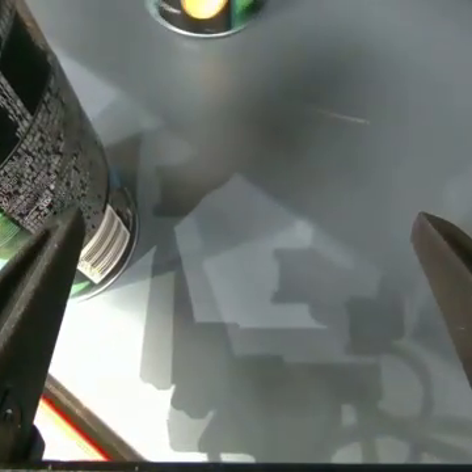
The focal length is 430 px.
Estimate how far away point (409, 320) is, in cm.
17.6
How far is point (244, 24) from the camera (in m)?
0.24
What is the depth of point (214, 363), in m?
0.17
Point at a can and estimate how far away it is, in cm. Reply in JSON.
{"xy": [201, 19], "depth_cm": 23.4}
